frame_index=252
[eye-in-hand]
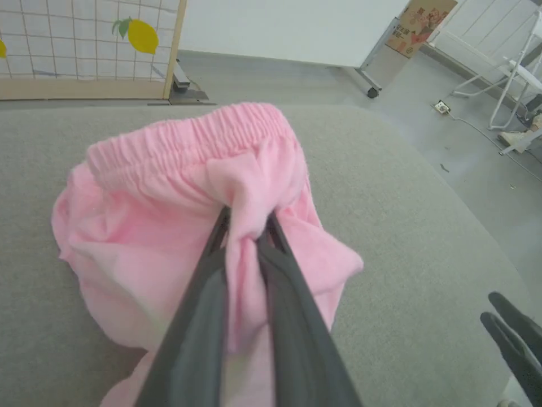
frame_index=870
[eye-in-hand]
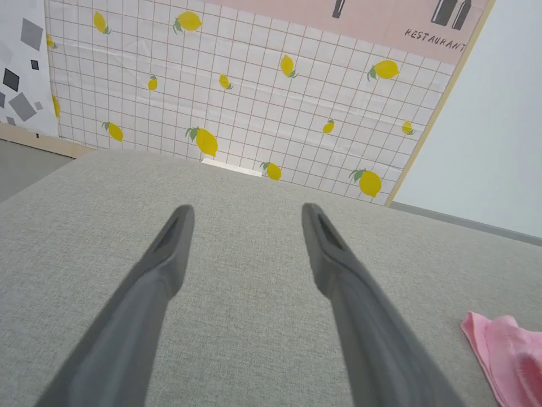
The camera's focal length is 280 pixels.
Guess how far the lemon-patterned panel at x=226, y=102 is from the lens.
0.855 m

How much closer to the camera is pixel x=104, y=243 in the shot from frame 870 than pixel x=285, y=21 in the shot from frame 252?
0.788 m

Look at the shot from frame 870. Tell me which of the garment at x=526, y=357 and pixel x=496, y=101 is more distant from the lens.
pixel x=496, y=101

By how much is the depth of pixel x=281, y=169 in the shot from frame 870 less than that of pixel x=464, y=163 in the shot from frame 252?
0.763 m

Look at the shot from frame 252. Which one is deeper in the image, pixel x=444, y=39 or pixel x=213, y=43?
pixel x=444, y=39

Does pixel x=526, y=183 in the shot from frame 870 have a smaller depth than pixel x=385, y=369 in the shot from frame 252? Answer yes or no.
no

